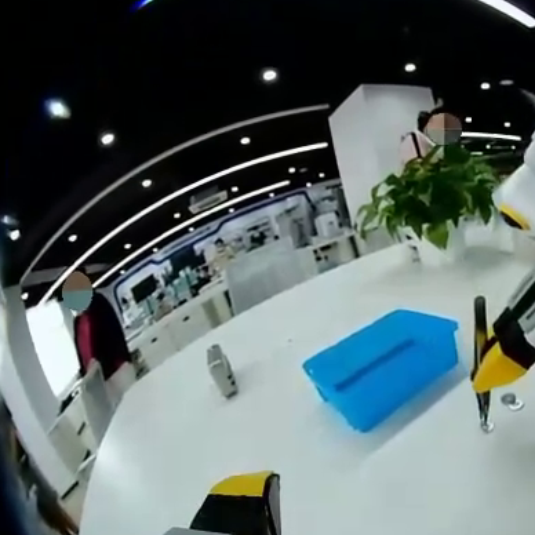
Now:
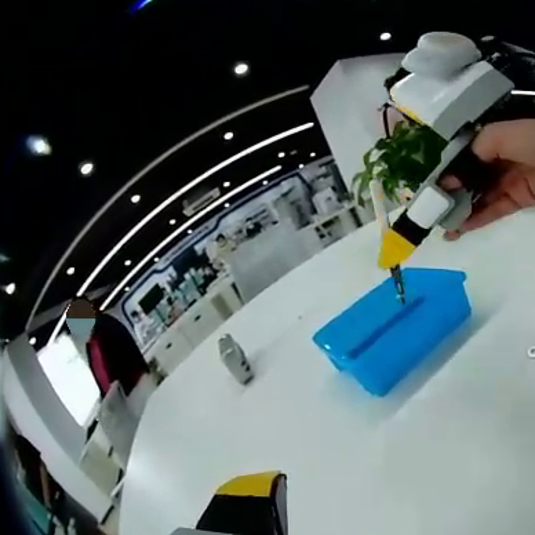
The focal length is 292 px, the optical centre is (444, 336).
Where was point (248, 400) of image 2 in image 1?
[230, 414]
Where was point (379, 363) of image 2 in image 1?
[365, 399]
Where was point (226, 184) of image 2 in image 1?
[235, 188]
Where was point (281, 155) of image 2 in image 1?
[292, 170]
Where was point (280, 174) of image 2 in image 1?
[287, 189]
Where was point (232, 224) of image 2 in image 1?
[233, 230]
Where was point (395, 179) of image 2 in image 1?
[398, 217]
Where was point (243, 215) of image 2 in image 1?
[245, 224]
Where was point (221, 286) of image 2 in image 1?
[213, 291]
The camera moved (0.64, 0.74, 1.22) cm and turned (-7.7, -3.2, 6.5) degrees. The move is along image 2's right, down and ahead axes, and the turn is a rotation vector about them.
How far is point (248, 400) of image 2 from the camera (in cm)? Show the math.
Match in image 1: (230, 414)
Lens distortion: too large to triangulate
Depth by eye ~ 37.4 cm
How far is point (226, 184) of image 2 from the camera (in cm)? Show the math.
Match in image 1: (235, 188)
Lens distortion: too large to triangulate
Depth by eye ~ 352.6 cm
